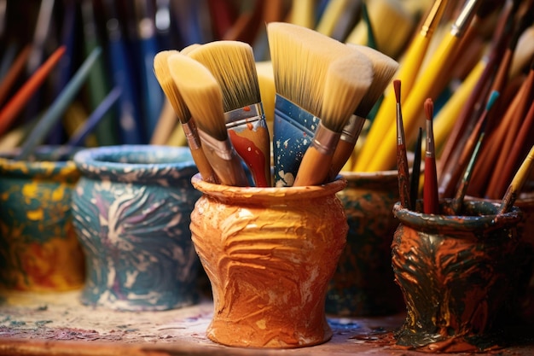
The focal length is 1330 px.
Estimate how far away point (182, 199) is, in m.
1.124
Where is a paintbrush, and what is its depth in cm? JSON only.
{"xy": [298, 90], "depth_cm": 98.3}
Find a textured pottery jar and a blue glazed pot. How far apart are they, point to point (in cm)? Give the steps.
Textured pottery jar: pixel (268, 260), depth ≈ 97.0 cm
Blue glazed pot: pixel (137, 227), depth ≈ 112.0 cm
Difference in the image plane ≈ 11.2 cm
Depth difference = 112.0 - 97.0 = 15.0 cm
Distance = √(difference in the image plane² + depth difference²) = √(11.2² + 15.0²) = 18.7 cm
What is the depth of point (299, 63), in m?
0.969
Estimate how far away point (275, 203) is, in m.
0.968
